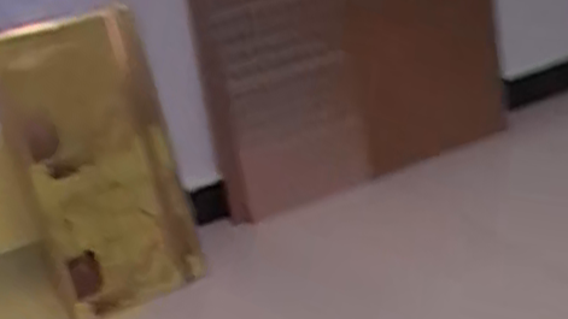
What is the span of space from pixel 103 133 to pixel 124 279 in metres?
0.261

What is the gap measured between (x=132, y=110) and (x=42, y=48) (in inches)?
7.06

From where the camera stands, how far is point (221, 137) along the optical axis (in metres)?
1.672

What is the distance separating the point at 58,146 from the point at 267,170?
1.544 feet

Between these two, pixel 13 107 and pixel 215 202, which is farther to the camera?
pixel 215 202

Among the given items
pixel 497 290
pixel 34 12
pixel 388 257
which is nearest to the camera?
pixel 34 12

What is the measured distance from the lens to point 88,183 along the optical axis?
1.414 meters

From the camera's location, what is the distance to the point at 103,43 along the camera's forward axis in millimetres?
1400

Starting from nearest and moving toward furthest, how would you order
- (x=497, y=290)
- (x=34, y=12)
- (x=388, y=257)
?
1. (x=34, y=12)
2. (x=497, y=290)
3. (x=388, y=257)

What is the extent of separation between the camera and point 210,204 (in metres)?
1.588

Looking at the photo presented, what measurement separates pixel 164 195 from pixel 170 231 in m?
0.066

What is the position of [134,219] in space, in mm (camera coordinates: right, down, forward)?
(-261, 105, 1439)

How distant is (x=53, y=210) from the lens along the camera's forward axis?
141.1 cm

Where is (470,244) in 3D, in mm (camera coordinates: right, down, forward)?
(347, 159, 1525)

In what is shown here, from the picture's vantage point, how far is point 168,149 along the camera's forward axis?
4.853 ft

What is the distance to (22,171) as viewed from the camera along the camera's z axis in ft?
4.562

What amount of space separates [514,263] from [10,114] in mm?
923

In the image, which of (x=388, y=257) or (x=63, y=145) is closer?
(x=63, y=145)

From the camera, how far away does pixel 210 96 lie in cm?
165.2

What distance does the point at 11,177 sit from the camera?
4.549 ft

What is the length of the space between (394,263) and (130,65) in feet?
2.119

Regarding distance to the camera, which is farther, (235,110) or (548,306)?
(235,110)

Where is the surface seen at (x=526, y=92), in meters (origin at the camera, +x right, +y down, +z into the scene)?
(0.631, -0.176, 2.139)
